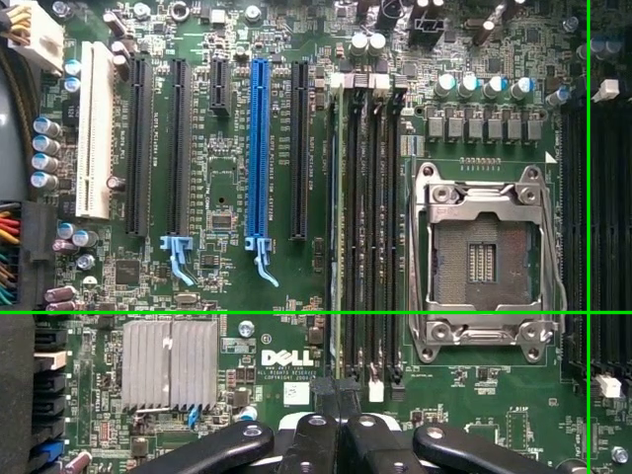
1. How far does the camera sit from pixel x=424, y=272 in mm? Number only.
203
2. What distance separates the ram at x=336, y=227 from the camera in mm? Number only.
194
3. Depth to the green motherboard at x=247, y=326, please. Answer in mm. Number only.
201
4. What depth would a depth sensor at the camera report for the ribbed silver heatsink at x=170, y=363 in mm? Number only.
193
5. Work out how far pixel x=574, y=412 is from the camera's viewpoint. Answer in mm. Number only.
205
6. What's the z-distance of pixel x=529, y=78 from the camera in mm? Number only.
210
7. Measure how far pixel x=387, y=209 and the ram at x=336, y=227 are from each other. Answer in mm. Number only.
30
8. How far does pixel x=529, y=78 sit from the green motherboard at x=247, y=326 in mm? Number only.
202
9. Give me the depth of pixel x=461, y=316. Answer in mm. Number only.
199
